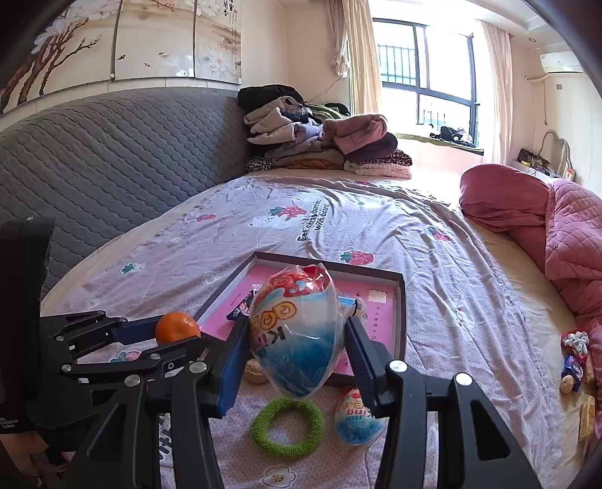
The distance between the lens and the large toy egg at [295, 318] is 9cm.
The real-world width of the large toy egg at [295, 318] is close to 4cm.
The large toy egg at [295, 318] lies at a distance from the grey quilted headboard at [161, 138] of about 103cm.
